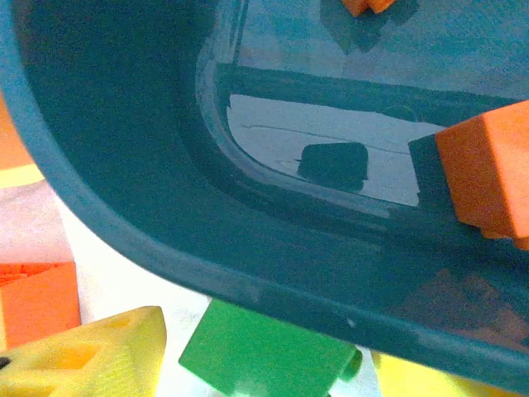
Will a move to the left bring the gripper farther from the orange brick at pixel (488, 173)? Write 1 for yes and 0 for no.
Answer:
1
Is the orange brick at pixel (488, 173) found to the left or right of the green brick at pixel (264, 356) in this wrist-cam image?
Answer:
Right.
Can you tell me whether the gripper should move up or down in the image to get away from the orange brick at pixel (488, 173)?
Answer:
Down.
